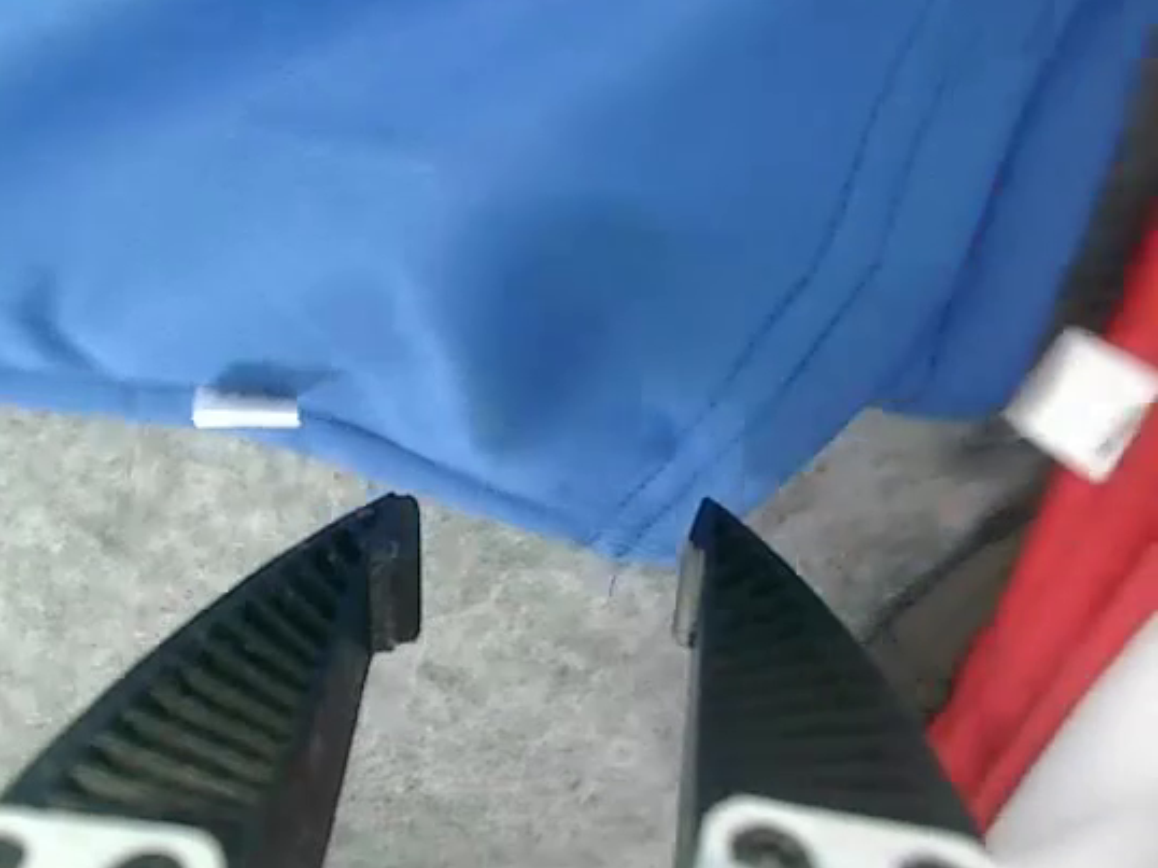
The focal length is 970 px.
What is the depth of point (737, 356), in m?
0.130
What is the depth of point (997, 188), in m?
0.124
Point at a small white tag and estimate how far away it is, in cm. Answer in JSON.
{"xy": [1083, 401], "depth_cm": 12.6}
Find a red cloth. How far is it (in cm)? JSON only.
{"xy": [1083, 584], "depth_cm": 12.3}
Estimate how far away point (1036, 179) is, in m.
0.124
